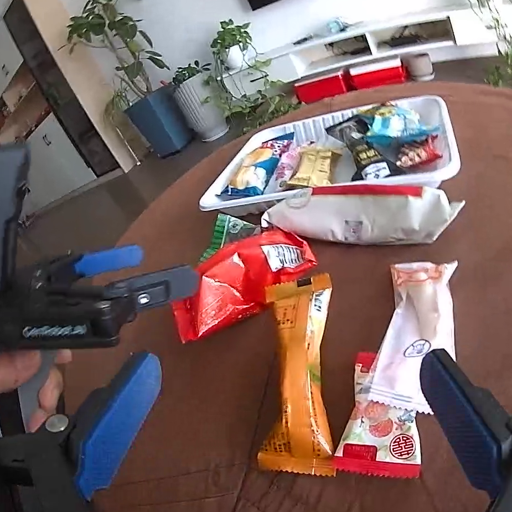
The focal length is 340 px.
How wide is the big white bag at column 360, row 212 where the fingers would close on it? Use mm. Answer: 47 mm.
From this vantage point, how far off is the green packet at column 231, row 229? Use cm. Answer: 32.6 cm.
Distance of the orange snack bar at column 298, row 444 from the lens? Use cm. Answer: 15.6 cm.
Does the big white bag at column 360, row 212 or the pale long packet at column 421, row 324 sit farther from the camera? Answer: The big white bag.
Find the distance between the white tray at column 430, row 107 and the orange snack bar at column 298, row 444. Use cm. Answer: 39.1 cm.
